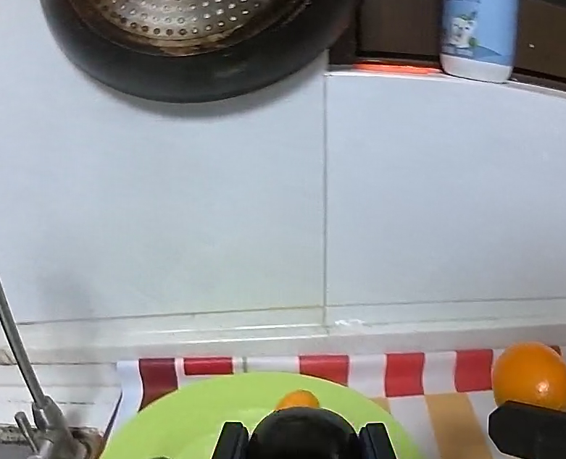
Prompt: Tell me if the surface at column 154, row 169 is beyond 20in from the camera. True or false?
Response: False.

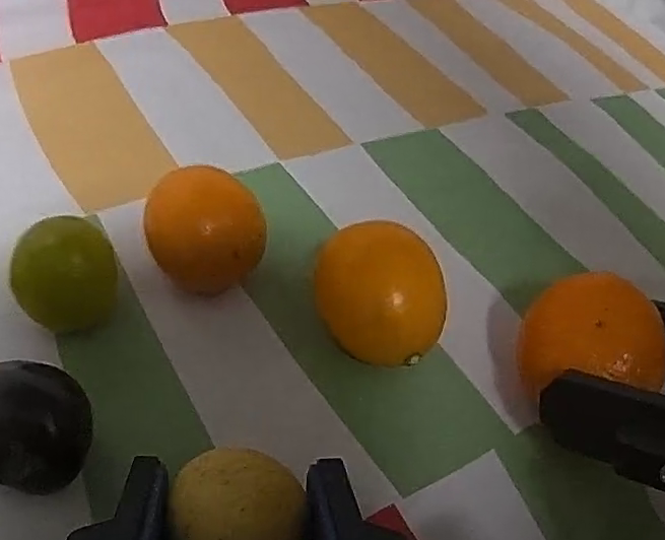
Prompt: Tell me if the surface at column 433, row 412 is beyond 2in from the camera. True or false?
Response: True.

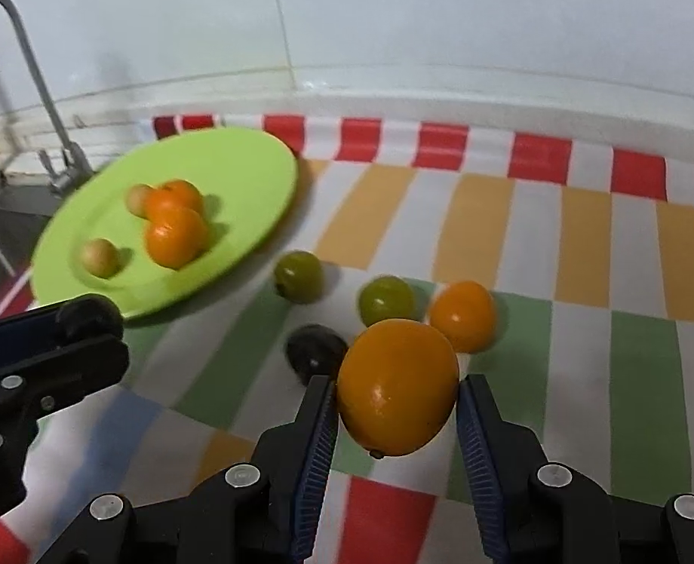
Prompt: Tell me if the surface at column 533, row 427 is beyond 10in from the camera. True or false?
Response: False.

